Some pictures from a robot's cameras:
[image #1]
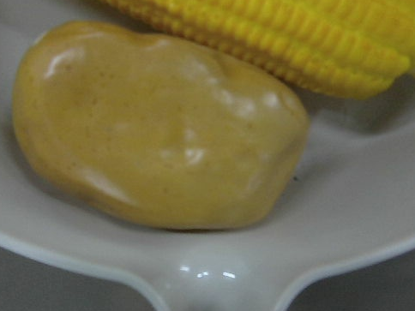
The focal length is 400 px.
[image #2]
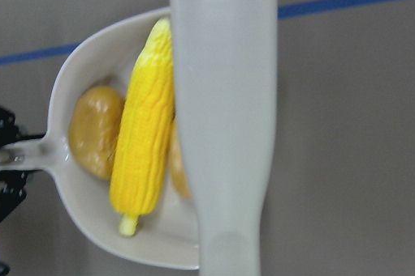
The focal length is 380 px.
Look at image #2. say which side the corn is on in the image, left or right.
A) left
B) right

A

